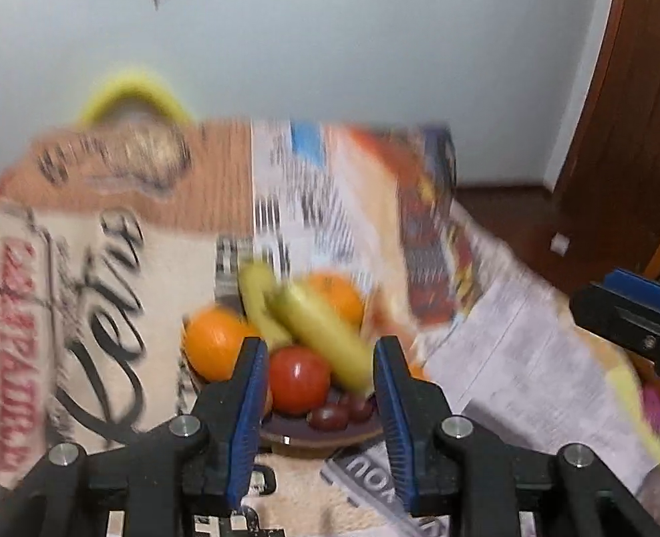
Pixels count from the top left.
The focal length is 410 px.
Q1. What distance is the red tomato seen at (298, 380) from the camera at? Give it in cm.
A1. ~27.2 centimetres

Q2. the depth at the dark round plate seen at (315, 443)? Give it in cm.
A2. ~24.8 centimetres

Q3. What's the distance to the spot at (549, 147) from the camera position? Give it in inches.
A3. ~77.8 inches

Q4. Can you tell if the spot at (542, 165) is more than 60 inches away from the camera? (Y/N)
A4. Y

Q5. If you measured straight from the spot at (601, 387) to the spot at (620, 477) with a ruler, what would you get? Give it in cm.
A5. ~11.2 centimetres

